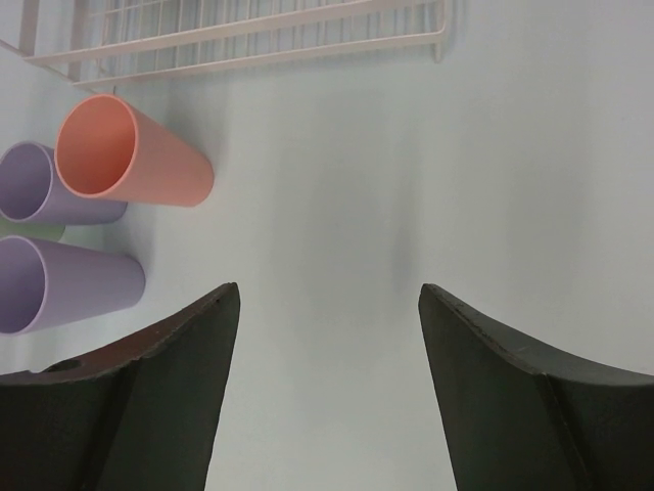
**Question:** Pulling the lavender plastic tumbler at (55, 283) toward the side edge of the photo it's farthest from: left or right?
**Answer:** right

**Question:** Suppose a fan blew on the lavender plastic tumbler from the side that faces the centre of the picture. Which way would it get pushed, left or right?
**Answer:** left

**Question:** Would a sideways shift to the camera's right take the gripper toward or away from the salmon-pink cup?
**Answer:** away from

